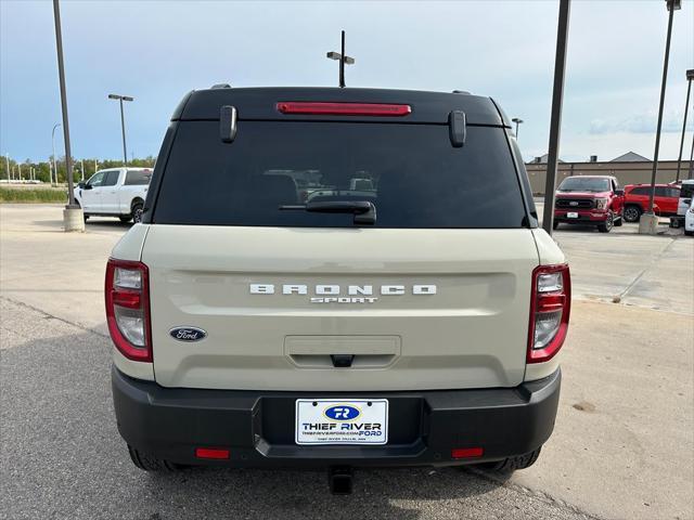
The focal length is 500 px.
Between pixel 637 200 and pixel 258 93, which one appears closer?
pixel 258 93

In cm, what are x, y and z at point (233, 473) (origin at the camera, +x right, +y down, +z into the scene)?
(-64, 121, 284)

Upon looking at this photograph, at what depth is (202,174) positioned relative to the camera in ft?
7.12

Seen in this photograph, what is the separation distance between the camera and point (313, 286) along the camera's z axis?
2.00m

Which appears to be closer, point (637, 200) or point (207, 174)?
point (207, 174)

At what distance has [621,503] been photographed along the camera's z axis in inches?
104

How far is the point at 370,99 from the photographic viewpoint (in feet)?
7.43

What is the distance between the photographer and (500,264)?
6.69 feet

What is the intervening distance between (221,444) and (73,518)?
1087 mm

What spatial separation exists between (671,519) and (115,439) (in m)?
3.17

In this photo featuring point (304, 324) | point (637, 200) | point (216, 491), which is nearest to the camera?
point (304, 324)

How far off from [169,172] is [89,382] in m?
2.68

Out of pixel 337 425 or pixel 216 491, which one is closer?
pixel 337 425

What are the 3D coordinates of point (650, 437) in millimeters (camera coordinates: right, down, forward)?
(2009, 1175, 3332)

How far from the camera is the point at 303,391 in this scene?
6.73ft

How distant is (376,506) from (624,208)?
80.5ft

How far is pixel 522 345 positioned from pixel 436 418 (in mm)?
479

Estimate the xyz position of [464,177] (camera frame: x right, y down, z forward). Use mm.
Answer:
(518, -365, 2213)

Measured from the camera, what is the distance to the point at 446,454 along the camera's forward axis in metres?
2.04

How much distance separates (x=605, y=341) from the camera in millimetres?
5336

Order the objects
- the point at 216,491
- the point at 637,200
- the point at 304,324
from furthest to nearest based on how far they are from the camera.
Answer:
1. the point at 637,200
2. the point at 216,491
3. the point at 304,324

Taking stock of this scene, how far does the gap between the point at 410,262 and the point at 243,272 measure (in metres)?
0.66

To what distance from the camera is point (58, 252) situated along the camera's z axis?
11.1m
